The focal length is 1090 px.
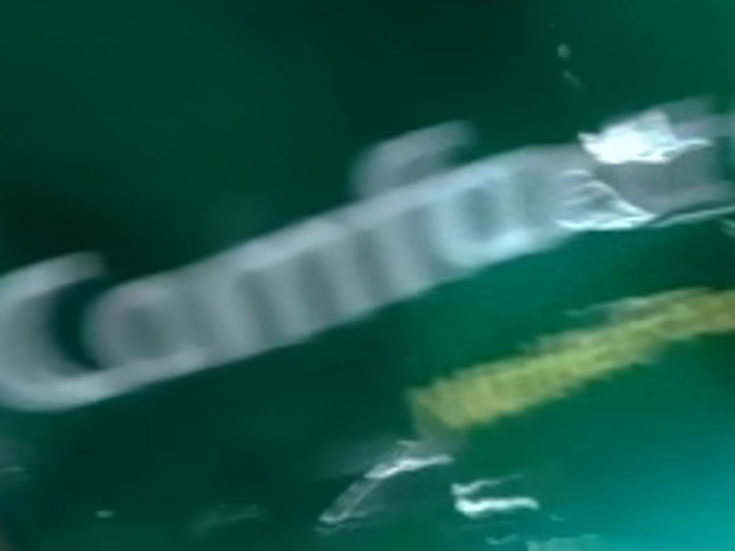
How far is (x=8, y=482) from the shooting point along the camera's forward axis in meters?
0.088

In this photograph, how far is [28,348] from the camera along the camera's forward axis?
0.084 metres

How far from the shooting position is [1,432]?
0.086 m

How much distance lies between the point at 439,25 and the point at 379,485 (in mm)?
38

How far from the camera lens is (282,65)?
7.7 cm

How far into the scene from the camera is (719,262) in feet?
0.276

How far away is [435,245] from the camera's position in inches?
3.25

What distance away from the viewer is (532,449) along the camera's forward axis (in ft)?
0.296

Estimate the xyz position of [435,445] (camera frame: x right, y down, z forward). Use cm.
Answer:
(0.6, 1.4, 9.0)

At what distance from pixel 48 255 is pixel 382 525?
0.035 metres

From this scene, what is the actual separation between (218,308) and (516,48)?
29 mm

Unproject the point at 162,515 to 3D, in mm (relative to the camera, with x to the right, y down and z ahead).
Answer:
(-17, 20, 91)

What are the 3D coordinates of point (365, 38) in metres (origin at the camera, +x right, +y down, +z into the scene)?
(0.000, -0.016, 0.076)

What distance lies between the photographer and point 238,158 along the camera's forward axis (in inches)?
3.12

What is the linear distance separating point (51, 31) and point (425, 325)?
0.033m

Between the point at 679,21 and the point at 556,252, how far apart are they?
0.019m

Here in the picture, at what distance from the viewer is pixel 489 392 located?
0.289 ft
